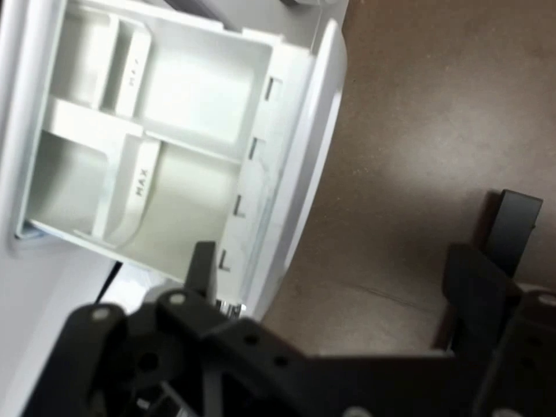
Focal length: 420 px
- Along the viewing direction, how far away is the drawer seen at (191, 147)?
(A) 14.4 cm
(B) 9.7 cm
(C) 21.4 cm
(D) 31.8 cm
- (C)
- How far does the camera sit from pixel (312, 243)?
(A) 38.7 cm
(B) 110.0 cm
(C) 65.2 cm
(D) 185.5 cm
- (B)
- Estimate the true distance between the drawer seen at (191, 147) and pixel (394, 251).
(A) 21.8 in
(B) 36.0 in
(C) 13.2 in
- (B)
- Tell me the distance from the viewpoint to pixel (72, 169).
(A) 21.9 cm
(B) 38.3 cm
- (A)
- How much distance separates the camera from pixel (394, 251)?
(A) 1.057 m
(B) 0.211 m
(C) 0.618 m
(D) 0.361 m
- (A)
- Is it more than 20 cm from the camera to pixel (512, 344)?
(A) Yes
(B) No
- (B)
